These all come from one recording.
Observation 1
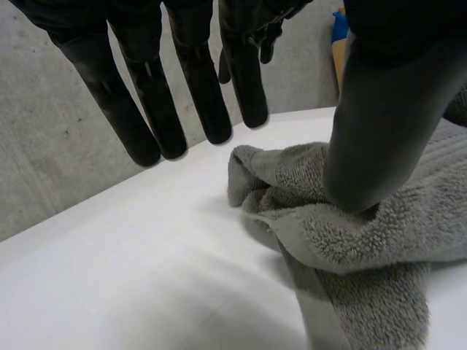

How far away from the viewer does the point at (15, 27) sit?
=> 546 mm
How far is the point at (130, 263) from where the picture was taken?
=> 326 mm
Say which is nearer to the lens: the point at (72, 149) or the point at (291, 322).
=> the point at (291, 322)
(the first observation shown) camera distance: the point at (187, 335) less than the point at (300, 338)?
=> no
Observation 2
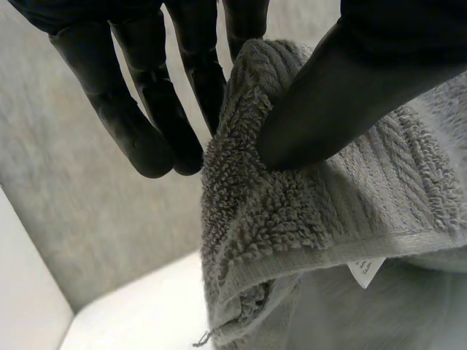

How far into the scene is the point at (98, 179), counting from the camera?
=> 617 mm
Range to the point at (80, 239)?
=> 623 mm
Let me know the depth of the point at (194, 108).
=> 659 mm
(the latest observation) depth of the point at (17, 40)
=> 543 mm
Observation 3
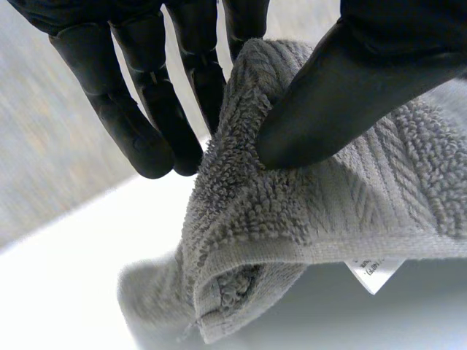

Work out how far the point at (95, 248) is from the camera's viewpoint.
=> 398 mm
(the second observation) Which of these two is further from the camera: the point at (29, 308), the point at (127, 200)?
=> the point at (127, 200)
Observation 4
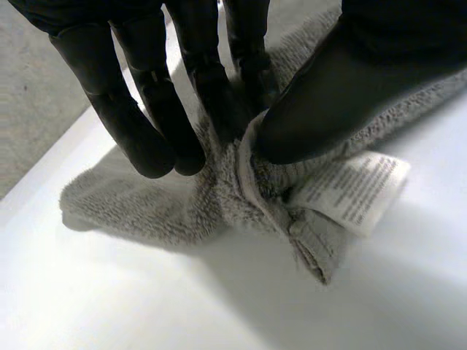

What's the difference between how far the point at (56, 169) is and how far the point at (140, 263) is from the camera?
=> 250 mm
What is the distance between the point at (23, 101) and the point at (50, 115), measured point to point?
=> 48 mm
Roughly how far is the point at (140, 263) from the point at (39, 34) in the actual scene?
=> 546 mm
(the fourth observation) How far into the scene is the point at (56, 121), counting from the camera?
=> 571 mm
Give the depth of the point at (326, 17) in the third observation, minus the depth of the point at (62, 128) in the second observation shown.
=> 167 mm
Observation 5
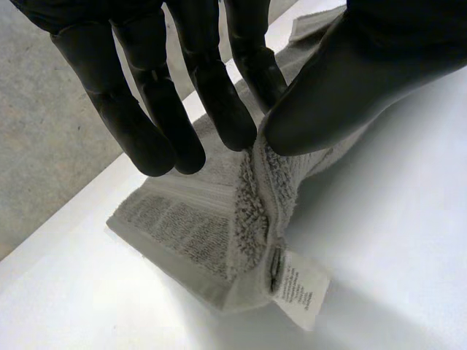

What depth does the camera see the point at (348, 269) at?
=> 184 mm
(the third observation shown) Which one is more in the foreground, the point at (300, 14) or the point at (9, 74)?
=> the point at (9, 74)
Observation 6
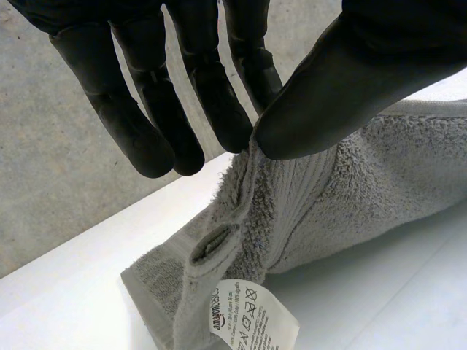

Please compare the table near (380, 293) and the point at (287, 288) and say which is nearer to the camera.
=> the table near (380, 293)
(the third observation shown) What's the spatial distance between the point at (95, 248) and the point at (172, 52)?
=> 395 mm
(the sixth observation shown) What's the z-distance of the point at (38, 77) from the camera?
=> 522 mm
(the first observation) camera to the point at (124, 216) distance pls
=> 471 mm
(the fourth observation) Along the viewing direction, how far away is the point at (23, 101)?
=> 532 mm
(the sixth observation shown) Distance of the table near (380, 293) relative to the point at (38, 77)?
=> 626 mm
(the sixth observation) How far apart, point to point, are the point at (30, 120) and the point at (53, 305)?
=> 341 mm
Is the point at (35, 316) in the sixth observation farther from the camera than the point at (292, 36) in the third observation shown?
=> no
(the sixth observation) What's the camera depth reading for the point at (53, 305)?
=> 398 mm
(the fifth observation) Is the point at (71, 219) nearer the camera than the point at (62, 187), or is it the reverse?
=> the point at (71, 219)
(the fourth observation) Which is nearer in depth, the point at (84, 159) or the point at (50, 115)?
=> the point at (84, 159)
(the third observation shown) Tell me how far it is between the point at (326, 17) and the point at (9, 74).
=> 722 mm
